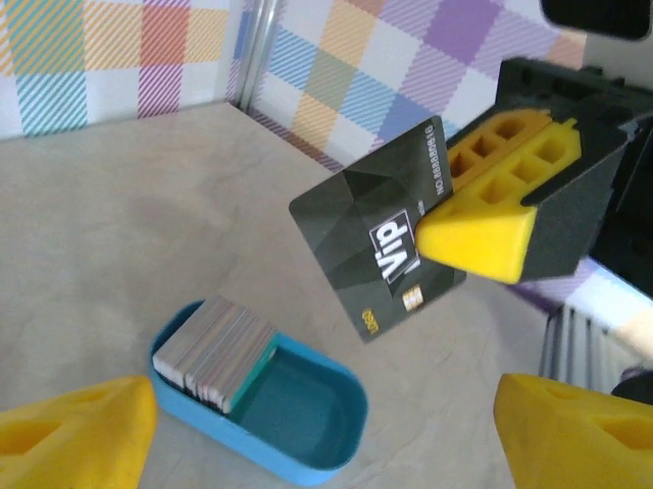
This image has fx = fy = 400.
gap fingertips the blue tray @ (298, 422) ... 29.6 centimeters
